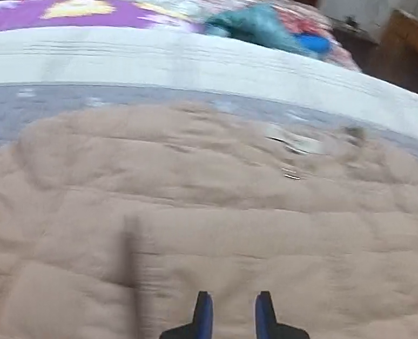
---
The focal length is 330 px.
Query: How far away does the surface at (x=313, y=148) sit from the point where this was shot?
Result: 13.4 inches
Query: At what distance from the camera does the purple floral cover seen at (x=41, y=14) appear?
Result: 30.0 inches
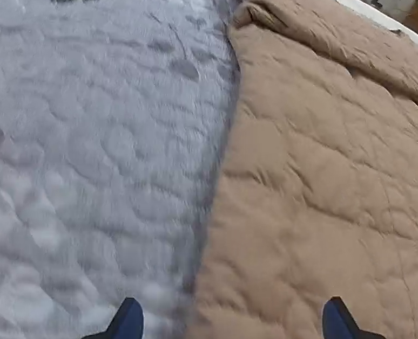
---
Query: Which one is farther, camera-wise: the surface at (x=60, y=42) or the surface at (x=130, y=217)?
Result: the surface at (x=60, y=42)
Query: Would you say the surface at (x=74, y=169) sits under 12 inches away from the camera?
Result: yep
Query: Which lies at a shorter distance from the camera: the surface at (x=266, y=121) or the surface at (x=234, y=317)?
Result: the surface at (x=234, y=317)
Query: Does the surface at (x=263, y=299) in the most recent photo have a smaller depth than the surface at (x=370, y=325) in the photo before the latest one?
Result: yep
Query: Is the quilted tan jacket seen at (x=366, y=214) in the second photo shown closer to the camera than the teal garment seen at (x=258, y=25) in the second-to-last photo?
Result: yep
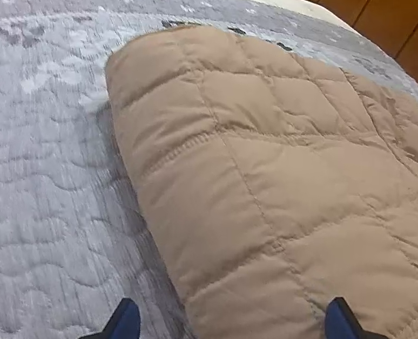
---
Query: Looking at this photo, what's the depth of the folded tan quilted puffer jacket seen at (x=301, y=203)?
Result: 5.9 inches
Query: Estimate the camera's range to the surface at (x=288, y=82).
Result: 8.8 inches
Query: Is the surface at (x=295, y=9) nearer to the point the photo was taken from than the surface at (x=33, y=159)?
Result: nope
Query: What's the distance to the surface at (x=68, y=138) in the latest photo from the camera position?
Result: 8.8 inches
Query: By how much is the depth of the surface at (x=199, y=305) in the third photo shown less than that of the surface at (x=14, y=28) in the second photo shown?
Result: 5.1 inches
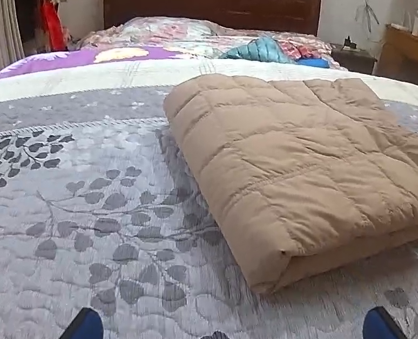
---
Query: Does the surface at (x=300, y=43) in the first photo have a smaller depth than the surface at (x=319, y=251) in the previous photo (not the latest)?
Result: nope
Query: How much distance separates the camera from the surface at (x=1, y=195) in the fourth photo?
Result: 14.3 inches
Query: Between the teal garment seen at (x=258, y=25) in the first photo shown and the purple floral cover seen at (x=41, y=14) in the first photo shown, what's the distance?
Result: 30.9 inches
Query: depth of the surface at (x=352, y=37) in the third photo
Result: 27.7 inches
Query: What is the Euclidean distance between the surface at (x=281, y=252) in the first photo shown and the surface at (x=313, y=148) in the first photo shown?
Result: 6.0 inches
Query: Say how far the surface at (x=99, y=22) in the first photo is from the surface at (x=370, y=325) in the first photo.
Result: 32.2 inches
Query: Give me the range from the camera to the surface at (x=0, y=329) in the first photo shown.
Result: 5.7 inches
